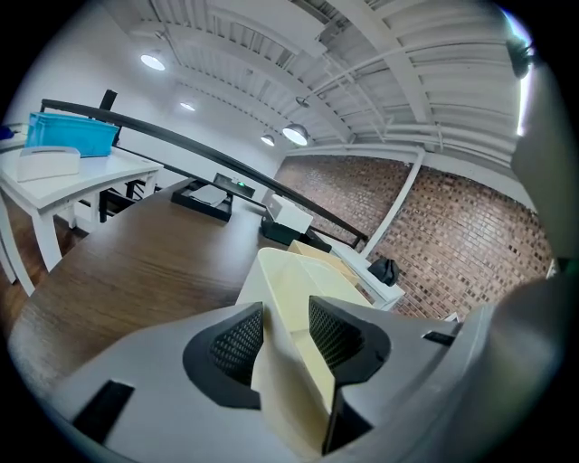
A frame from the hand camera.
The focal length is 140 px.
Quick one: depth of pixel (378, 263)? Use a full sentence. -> In this image, the depth of pixel (378, 263) is roughly 37.1 inches.
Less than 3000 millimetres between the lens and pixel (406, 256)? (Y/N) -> Y
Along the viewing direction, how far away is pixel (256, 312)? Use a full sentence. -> Pixel (256, 312) has a depth from the camera of 3.8 inches.
